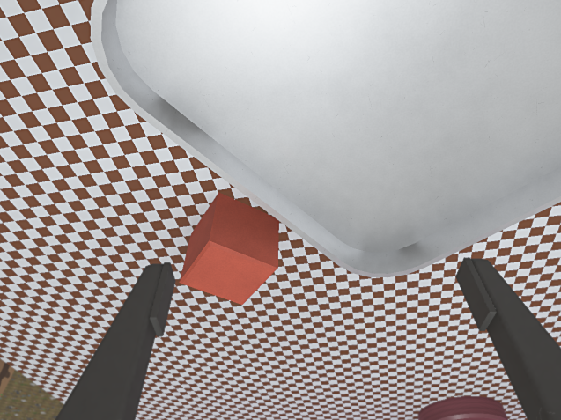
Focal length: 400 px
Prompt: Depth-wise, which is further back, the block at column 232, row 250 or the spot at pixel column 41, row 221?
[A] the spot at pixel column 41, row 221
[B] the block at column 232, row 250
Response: A

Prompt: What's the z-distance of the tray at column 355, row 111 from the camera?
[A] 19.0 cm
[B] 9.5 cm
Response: A

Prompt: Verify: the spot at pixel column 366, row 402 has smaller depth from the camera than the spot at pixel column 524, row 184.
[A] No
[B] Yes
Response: A

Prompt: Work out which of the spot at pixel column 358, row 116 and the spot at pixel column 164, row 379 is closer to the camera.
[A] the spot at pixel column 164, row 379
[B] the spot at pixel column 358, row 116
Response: B

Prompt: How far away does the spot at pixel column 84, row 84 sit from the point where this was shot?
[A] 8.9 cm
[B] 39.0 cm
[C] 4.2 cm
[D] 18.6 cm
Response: D

